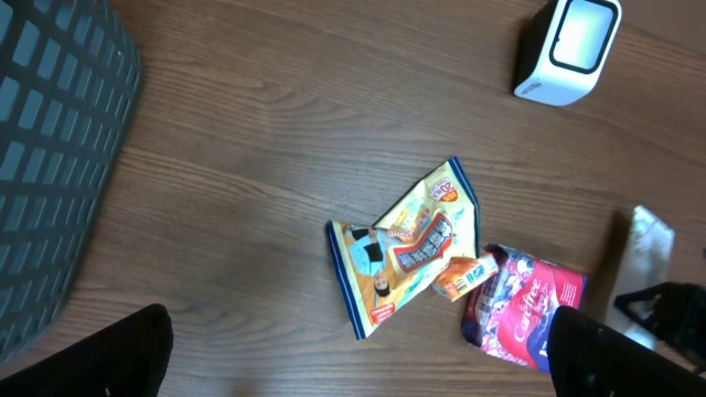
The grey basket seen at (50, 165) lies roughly 32.0 cm from the fingertips.
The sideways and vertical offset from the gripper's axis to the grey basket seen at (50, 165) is 24.8 cm to the left and 3.0 cm down.
